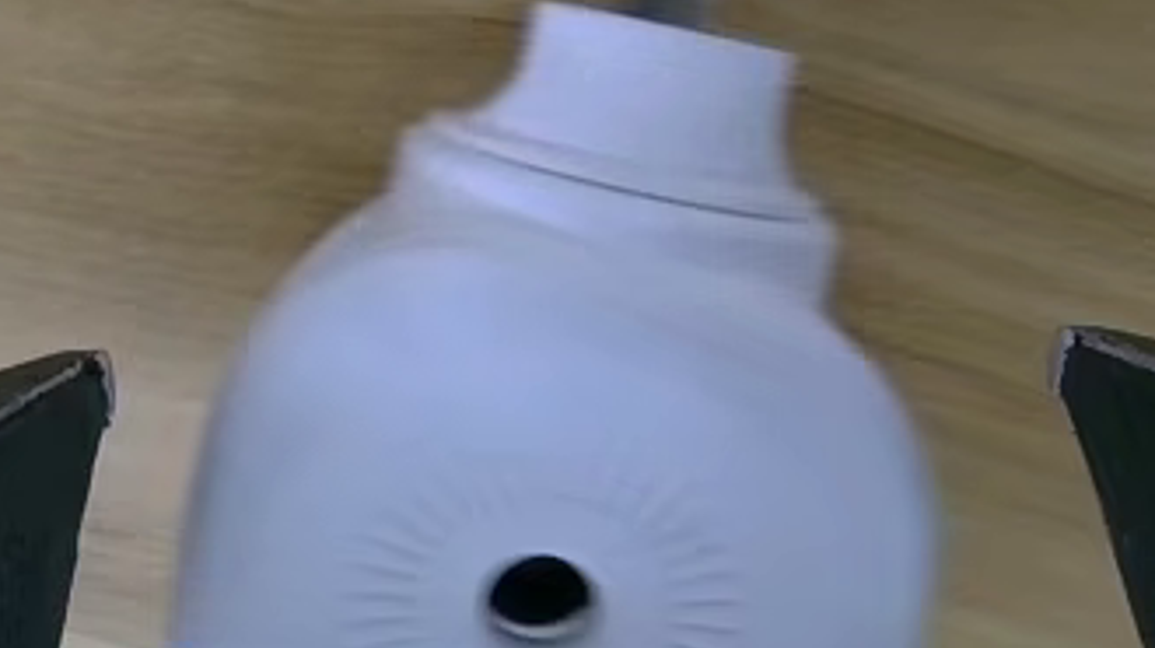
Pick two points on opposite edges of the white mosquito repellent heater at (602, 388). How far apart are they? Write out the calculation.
Real size ≈ 4.8 cm
Opposite edges: (268, 310), (922, 464)
Size in the image = √((922 − 268)² + (464 − 310)²) = 672 px
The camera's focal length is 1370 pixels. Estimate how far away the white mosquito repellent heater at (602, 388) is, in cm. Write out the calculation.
Depth = focal length × real size / size in the image = 1370 × 4.8 / 672 = 9.8 cm
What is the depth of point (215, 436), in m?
0.100
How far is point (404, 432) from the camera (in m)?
0.093
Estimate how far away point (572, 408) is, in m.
0.091
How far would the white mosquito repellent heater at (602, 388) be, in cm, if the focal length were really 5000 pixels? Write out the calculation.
Depth = focal length × real size / size in the image = 5000 × 4.8 / 672 = 35.7 cm
